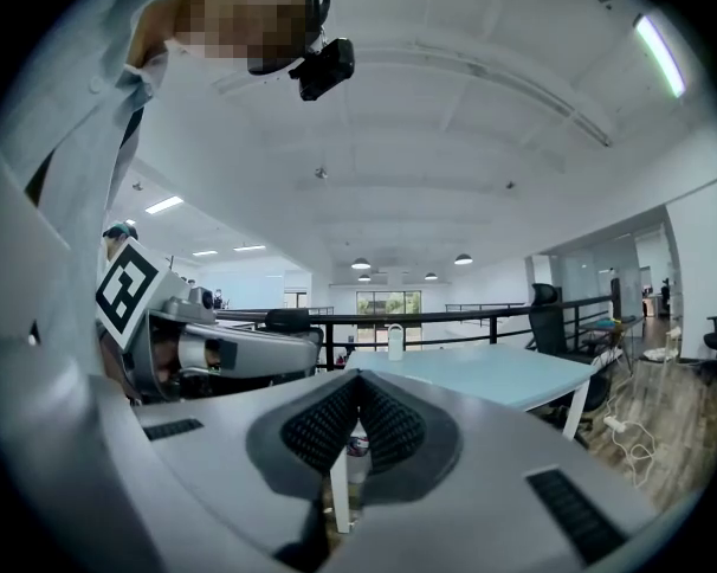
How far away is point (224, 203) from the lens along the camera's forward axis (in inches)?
71.25

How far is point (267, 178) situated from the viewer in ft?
8.250

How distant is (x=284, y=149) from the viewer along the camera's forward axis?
2347 millimetres

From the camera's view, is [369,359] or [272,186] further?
[272,186]

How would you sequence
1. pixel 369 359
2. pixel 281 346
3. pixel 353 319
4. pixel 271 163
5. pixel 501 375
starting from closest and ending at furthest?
pixel 281 346 → pixel 501 375 → pixel 369 359 → pixel 353 319 → pixel 271 163

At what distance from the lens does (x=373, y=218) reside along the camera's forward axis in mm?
4766

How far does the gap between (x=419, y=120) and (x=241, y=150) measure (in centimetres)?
249.1

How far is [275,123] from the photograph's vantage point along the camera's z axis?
1.825 metres

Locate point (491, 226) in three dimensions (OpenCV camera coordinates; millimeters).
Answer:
(3945, -1756, 4392)

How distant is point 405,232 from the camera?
5500 mm

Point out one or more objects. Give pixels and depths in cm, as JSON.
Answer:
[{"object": "table", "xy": [490, 368], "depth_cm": 73.8}]

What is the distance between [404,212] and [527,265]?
137.95 inches

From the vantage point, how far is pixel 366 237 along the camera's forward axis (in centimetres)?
584.2

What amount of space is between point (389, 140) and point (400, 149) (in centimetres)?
27.8

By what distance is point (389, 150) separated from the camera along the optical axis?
251.4cm

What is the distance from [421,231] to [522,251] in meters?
2.954

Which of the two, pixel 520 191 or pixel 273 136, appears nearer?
pixel 273 136

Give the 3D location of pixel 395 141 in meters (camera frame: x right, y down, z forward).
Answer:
(0.580, -2.286, 2.307)
